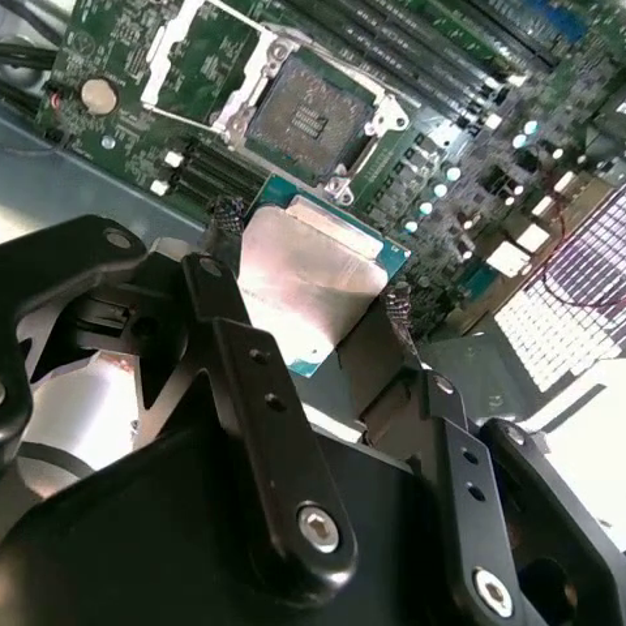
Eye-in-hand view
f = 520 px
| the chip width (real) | 61 mm. |
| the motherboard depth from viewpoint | 306 mm. |
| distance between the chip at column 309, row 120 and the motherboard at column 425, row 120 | 69 mm. |
